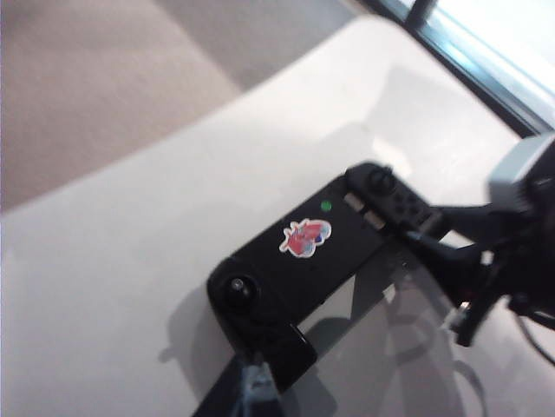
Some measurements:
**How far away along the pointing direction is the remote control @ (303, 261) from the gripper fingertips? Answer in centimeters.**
The forward offset of the remote control @ (303, 261) from the gripper's fingertips along the gripper's axis is 20.9 cm.

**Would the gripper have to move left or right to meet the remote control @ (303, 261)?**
To reach the remote control @ (303, 261), the hand has to go right.

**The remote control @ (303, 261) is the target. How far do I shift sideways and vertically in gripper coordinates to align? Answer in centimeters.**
The sideways and vertical offset from the gripper's axis to the remote control @ (303, 261) is 2.4 cm to the right and 12.4 cm down.

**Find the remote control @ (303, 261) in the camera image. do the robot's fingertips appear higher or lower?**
The robot's fingertips are lower in the camera image.

